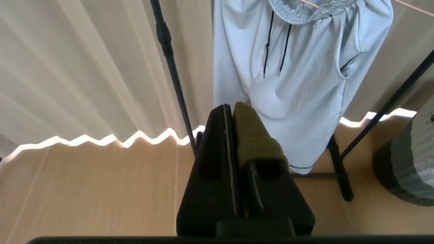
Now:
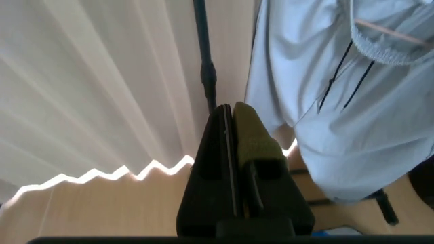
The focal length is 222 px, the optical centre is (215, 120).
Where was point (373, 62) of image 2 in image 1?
[289, 24]
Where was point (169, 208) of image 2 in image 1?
[149, 173]
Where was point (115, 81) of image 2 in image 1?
[97, 43]
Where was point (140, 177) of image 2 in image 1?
[126, 144]
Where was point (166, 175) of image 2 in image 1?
[149, 144]
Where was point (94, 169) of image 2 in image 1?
[85, 134]
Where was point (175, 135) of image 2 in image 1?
[155, 104]
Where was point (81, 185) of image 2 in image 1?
[73, 147]
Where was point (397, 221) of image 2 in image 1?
[352, 197]
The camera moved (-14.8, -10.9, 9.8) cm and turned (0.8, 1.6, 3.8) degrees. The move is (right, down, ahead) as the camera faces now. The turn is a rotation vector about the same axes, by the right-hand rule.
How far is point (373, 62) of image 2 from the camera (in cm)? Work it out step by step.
Match in image 1: (289, 24)
Lens distortion: small
Corrected for the turn = (289, 24) rotated by (-0.8, -1.6, -3.8) degrees = (275, 24)
Shift in x = 275 - 373 = -98 px
Pixels from centre = 275 - 215 = 60 px
Depth = (focal length * move right - pixels from centre * move ahead) / shift = (222 * (-14.8) - 60 * 9.8) / (-98) = (-3285.6 - 588) / (-98) = -3873.6 / (-98) = 39.5 cm
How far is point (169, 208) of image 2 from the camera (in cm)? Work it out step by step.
Match in image 1: (149, 173)
Lens distortion: small
Corrected for the turn = (149, 173) rotated by (-0.8, -1.6, -3.8) degrees = (146, 181)
Shift in y = 181 - 208 = -27 px
Pixels from centre = 181 - 120 = 61 px
Depth = (focal length * move down - pixels from centre * move ahead) / shift = (222 * (-10.9) - 61 * 9.8) / (-27) = (-2419.8 - 597.8) / (-27) = -3017.6 / (-27) = 111.8 cm
